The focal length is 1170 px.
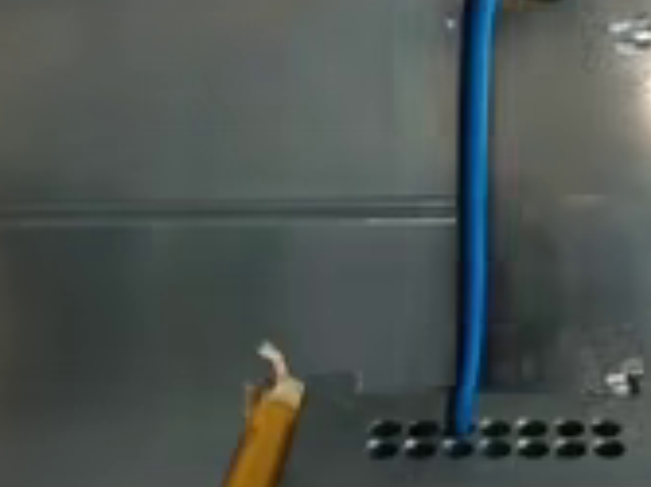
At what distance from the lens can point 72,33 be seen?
19.4cm

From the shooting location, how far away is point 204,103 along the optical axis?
0.644 feet

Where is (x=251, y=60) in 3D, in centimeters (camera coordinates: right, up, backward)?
(-1.2, 3.0, -19.5)

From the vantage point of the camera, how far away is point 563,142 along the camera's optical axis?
194 mm

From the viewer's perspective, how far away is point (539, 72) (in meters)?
0.191

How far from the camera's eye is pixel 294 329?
8.01 inches

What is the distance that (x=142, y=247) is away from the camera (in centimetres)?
20.1

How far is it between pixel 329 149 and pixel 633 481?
103 mm

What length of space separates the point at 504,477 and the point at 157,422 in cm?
10.9

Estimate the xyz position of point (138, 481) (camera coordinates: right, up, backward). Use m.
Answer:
(-0.032, -0.041, -0.209)

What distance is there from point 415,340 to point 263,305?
0.027m

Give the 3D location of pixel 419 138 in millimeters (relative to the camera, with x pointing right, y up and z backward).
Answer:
(16, 18, -198)

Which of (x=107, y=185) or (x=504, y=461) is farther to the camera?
(x=107, y=185)

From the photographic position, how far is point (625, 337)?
20.1 cm

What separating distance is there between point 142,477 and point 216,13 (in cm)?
8.0

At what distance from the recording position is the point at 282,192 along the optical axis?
19.9cm

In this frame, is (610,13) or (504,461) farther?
(610,13)

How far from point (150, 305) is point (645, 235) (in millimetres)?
85

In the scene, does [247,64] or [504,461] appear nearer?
[504,461]

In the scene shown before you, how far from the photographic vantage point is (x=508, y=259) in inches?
7.80

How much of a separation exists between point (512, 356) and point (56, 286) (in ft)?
0.254
